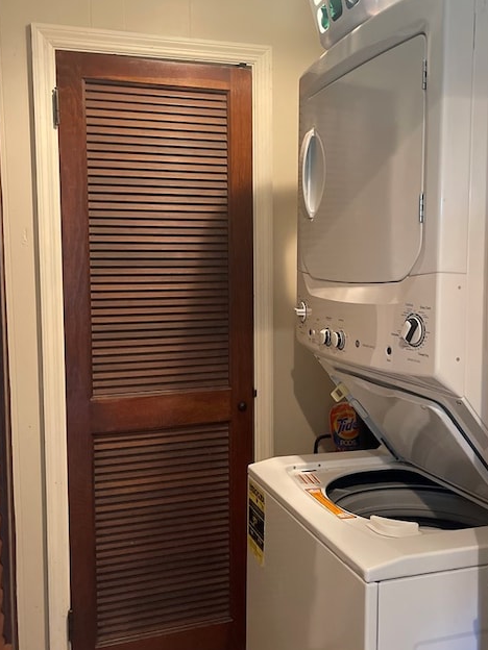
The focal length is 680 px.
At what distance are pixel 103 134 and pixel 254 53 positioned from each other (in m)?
0.57

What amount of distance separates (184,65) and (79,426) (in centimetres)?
120

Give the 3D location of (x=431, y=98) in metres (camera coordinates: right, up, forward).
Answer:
(0.33, 0.40, 1.17)

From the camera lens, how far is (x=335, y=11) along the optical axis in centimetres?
149

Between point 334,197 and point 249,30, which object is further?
point 249,30

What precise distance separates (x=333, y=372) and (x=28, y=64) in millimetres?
1290

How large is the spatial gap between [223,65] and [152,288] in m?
0.76

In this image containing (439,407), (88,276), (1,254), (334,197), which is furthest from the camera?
(88,276)

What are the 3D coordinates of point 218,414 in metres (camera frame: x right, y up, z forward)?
(-0.09, -0.30, 2.33)

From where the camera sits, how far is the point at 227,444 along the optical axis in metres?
2.35

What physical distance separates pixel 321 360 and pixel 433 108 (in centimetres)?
72

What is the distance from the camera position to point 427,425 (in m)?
1.44

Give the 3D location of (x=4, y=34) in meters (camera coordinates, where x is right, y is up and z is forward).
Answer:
(-0.70, 0.85, 2.00)

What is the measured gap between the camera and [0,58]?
2.01 m

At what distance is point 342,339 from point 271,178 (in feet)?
3.19

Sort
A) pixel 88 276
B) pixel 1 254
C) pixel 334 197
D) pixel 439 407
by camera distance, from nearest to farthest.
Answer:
pixel 1 254 < pixel 439 407 < pixel 334 197 < pixel 88 276

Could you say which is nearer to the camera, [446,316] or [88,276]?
[446,316]

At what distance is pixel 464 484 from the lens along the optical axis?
157 cm

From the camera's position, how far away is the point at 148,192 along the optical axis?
2.17 meters

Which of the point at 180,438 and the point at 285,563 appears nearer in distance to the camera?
the point at 285,563

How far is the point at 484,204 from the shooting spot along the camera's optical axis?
1.18 meters

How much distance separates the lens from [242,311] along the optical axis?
231 cm

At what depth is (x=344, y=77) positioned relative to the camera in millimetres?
1466
